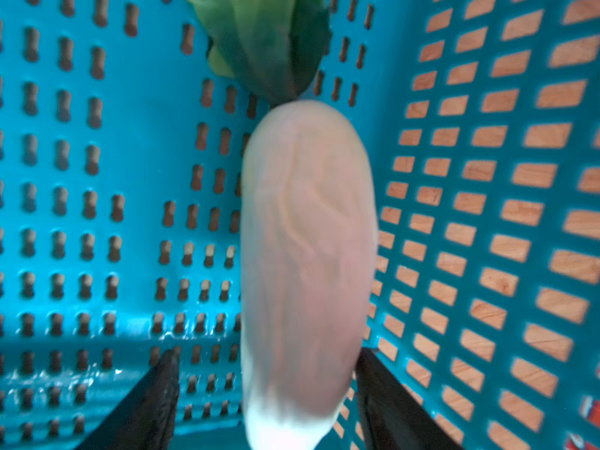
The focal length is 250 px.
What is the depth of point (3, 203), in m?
0.09
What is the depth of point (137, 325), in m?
0.11
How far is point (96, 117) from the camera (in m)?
0.09
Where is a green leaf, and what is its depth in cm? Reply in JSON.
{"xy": [267, 47], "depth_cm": 8.0}
